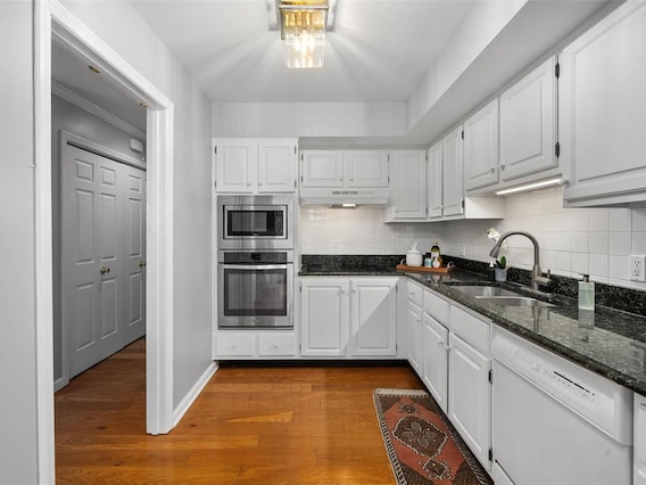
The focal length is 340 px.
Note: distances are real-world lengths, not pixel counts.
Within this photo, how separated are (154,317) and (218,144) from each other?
1.73 m

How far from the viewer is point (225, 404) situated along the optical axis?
2.58 m

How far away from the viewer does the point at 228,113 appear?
3.22 meters

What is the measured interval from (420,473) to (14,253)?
2.08 meters

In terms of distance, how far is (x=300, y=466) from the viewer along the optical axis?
75.2 inches

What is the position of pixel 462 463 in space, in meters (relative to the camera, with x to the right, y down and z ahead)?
(0.78, 1.23, 1.92)

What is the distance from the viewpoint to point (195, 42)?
7.24ft

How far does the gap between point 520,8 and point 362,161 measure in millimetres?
2140

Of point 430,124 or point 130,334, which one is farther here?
point 130,334

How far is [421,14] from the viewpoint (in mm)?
1915

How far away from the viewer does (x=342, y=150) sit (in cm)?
354

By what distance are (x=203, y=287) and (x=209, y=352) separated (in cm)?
64

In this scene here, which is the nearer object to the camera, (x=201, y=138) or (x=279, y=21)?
(x=279, y=21)

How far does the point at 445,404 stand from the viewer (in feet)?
7.29

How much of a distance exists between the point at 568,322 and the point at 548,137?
892 mm

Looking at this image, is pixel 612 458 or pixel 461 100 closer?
pixel 612 458

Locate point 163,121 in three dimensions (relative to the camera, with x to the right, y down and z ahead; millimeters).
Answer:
(-1039, -787, 2222)

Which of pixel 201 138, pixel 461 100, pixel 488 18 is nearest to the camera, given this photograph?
pixel 488 18

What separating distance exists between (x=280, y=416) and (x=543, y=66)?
262 cm

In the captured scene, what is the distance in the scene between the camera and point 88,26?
4.86 feet

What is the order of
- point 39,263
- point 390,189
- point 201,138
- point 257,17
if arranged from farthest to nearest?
1. point 390,189
2. point 201,138
3. point 257,17
4. point 39,263

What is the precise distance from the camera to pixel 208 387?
2873 millimetres

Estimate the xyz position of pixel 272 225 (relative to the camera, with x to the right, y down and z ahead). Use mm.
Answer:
(-474, -154, 3204)
